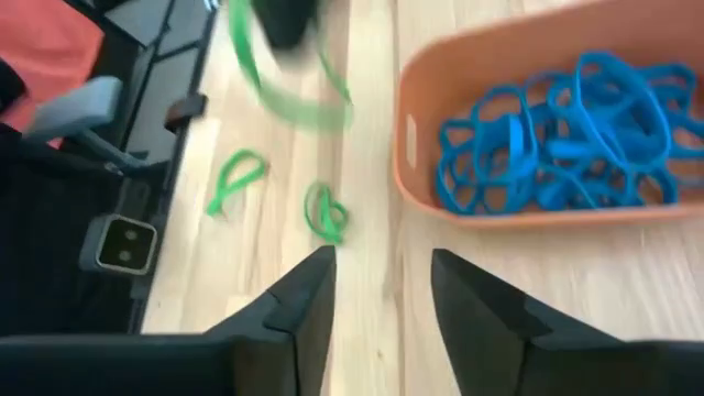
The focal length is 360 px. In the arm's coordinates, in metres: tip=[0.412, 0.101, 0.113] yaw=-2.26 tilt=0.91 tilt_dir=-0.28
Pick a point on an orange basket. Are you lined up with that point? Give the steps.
Orange basket: at (649, 31)
Where the gripper would land, going straight down: (464, 310)
Gap right in the picture ≈ 0.112 m
Gap up in the picture ≈ 0.116 m
Picture right, in the arm's axes = (cos(yaw), sin(yaw)) = (cos(-2.26), sin(-2.26)) = (-0.636, -0.772)
Picture up, in the arm's axes = (-sin(yaw), cos(yaw)) = (0.772, -0.636)
Move = gap right × picture right + gap up × picture up = 0.112 × (-0.636, -0.772) + 0.116 × (0.772, -0.636) = (0.018, -0.160) m
New position = tip + move = (0.412, 0.101) + (0.018, -0.160) = (0.430, -0.059) m
Distance to move = √(0.018² + (-0.160)²) = 0.161 m
Lined up (within 0.02 m)? 0.161 ≥ 0.02, so no
